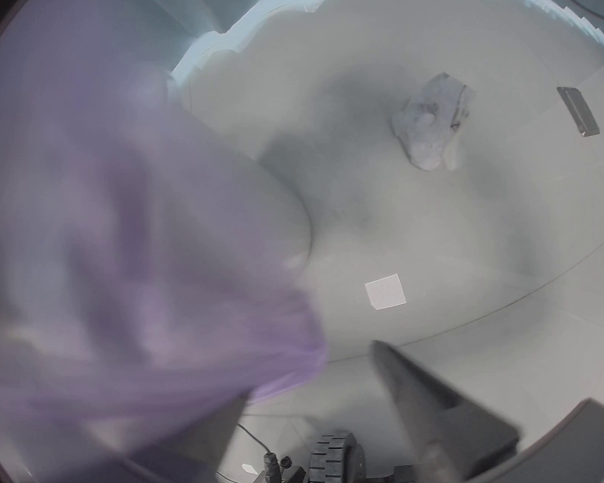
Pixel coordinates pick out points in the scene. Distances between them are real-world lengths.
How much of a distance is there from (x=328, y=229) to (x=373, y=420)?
34.7 centimetres

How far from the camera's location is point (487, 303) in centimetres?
19.6

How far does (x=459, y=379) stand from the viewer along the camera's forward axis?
20.3 cm

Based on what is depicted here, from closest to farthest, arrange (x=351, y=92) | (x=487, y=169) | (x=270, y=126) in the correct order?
(x=487, y=169)
(x=351, y=92)
(x=270, y=126)

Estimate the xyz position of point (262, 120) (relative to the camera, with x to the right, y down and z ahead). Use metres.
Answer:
(-0.072, -0.208, 0.306)

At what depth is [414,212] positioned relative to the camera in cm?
23.7

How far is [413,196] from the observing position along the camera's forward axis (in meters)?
0.24

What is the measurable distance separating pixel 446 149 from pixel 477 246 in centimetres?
13.9

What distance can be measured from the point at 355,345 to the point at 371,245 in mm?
153

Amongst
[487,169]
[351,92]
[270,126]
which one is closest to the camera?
[487,169]

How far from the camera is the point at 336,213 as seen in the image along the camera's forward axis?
0.893ft

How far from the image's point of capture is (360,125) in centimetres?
25.7

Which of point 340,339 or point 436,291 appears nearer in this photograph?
point 436,291

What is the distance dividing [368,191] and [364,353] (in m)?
0.24

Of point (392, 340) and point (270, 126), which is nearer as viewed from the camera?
point (392, 340)

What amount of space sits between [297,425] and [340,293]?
30.8 centimetres

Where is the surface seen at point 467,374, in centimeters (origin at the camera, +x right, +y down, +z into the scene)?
(25.8, 21.0, 19.8)

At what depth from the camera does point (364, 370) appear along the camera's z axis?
255 mm

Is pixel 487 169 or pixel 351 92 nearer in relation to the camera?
pixel 487 169

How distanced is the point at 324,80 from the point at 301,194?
0.669 feet

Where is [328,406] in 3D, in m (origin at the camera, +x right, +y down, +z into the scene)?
(0.041, 0.294, 0.275)

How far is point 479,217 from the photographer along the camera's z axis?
204mm

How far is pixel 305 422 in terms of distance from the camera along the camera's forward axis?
292 mm
